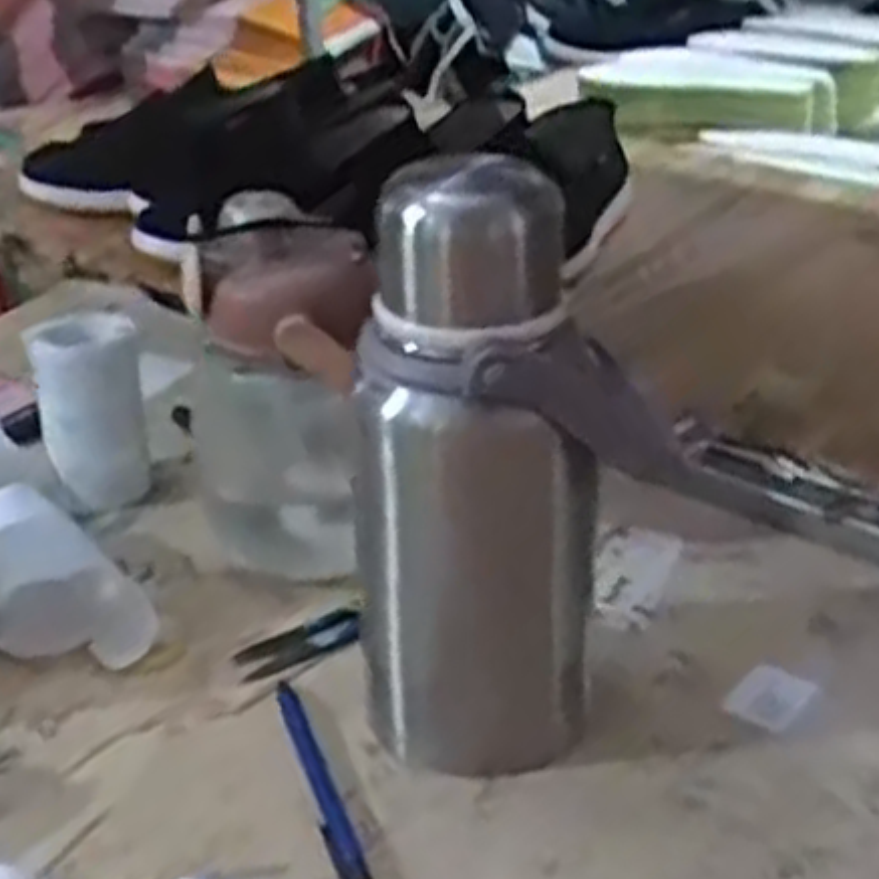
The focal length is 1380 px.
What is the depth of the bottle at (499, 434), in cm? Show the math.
Opposite edges: (495, 155), (495, 775)
Real size: about 24.7 cm
Apparent size = 775 - 155 = 620 px
Distance from the camera = focal length * real size / apparent size = 1380 * 24.7 / 620 = 55.0 cm
